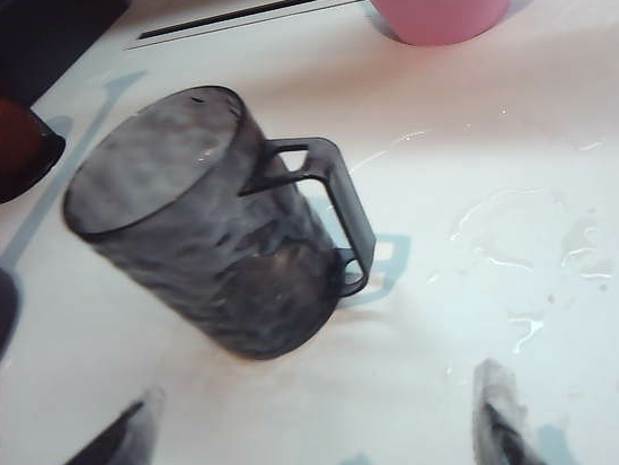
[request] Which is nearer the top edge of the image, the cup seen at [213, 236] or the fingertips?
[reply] the cup seen at [213, 236]
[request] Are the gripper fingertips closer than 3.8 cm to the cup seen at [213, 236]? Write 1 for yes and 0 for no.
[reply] 0
